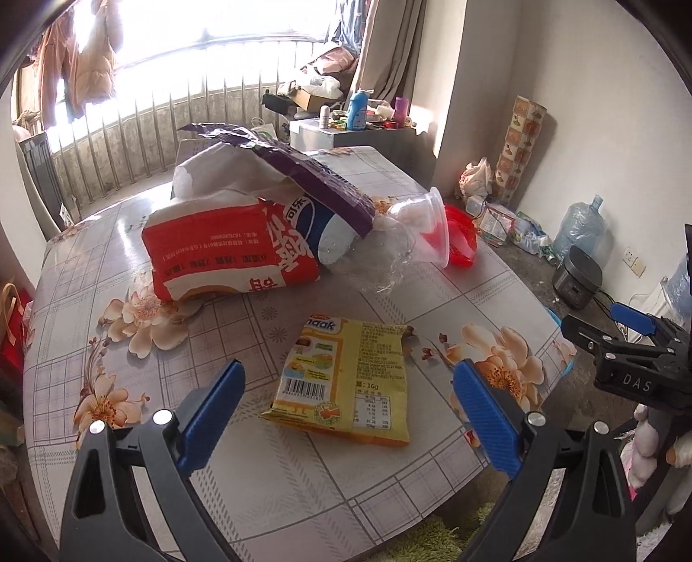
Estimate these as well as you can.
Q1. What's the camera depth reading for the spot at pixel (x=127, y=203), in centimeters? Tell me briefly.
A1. About 32.0 cm.

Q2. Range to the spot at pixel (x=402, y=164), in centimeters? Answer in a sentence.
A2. That's 127.1 cm.

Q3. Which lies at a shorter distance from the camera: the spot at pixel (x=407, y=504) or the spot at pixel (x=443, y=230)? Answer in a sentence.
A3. The spot at pixel (x=407, y=504) is nearer.

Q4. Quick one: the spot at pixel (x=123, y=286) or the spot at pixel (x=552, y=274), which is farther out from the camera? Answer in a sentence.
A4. The spot at pixel (x=552, y=274) sits farther back.

